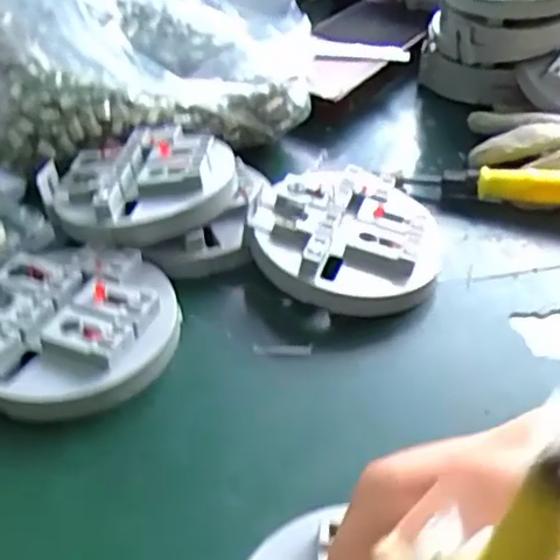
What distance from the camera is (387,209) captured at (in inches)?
15.50

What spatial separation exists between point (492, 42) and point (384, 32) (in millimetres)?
132

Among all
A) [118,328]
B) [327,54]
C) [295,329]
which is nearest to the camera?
[118,328]

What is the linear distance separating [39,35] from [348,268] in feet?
0.904

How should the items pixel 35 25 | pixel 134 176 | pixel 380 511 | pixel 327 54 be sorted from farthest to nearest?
pixel 327 54
pixel 35 25
pixel 134 176
pixel 380 511

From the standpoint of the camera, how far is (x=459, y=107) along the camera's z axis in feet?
1.776

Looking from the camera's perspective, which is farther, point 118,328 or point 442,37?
point 442,37

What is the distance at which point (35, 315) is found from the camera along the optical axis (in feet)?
1.091

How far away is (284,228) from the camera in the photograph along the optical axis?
375 mm

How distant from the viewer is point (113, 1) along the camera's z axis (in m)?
0.528

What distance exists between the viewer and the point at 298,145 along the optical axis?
0.497 metres

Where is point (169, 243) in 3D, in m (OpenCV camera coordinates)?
(-0.058, -0.020, 0.377)

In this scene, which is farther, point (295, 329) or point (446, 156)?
point (446, 156)

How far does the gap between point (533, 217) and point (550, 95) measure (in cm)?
11.8

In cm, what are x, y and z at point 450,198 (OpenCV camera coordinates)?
(10.8, -5.1, 45.3)

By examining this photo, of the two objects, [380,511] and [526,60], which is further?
[526,60]

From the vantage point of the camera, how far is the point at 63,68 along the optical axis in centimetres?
44.9

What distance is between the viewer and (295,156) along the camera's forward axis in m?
0.487

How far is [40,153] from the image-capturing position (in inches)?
17.23

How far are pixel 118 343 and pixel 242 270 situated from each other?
9.3 centimetres

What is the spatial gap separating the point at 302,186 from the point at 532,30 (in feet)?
0.707

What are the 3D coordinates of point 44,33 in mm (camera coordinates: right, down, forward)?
(-160, -168, 479)

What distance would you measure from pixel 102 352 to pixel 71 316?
2.9 centimetres
